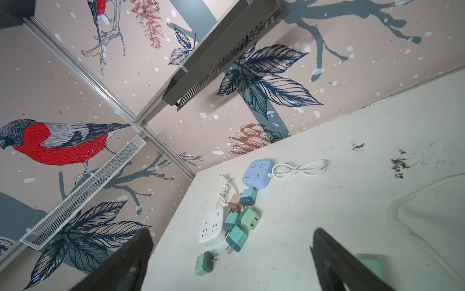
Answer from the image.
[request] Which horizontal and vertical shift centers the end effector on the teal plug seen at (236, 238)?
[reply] Right 1.5 centimeters and down 30.5 centimeters.
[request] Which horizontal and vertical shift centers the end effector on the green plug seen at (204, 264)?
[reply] Left 7.0 centimeters and down 37.1 centimeters.
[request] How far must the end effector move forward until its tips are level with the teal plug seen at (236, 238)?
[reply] 20.7 centimeters.
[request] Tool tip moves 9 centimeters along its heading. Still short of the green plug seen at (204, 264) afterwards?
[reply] Yes.
